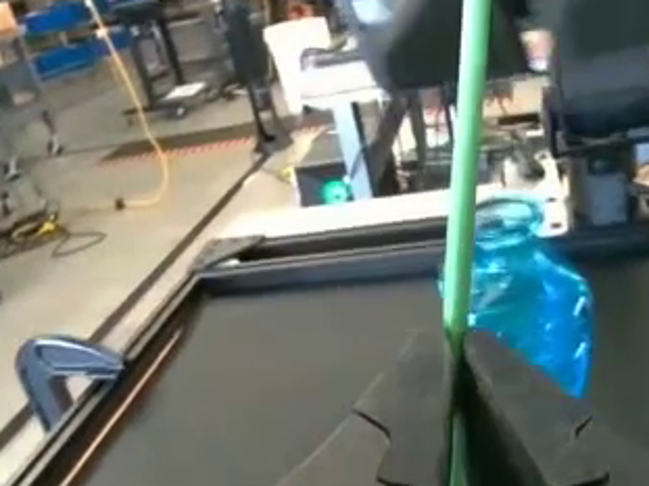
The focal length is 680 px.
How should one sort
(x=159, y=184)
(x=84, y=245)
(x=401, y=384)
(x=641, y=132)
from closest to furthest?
(x=401, y=384), (x=641, y=132), (x=84, y=245), (x=159, y=184)

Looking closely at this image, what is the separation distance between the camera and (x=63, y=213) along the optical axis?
431.8cm

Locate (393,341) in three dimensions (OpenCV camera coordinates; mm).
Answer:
(51, 71, 488)

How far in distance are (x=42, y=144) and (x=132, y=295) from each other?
309.4 centimetres

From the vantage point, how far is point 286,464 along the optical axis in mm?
399

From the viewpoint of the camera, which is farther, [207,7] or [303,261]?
[207,7]

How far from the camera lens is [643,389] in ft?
1.221

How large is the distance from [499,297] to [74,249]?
363.7 centimetres

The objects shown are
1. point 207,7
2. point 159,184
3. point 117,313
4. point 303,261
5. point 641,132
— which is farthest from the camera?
point 207,7

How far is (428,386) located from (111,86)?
19.978 feet

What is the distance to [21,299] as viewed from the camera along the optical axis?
3229 mm

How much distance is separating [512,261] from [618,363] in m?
0.127

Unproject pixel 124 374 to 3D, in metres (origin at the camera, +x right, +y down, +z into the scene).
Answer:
(-0.146, 0.097, 0.515)

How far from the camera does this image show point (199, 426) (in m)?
0.456

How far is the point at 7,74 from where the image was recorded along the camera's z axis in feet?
17.155

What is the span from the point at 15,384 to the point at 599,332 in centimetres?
247.4

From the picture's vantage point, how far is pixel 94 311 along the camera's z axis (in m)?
2.907

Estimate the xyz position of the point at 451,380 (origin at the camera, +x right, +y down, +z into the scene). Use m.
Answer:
(0.016, 0.017, 0.083)

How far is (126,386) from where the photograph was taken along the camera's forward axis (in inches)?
20.21

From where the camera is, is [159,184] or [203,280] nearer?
[203,280]

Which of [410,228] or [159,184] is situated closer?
[410,228]

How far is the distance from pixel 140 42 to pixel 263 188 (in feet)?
8.152

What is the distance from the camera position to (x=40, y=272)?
3484mm
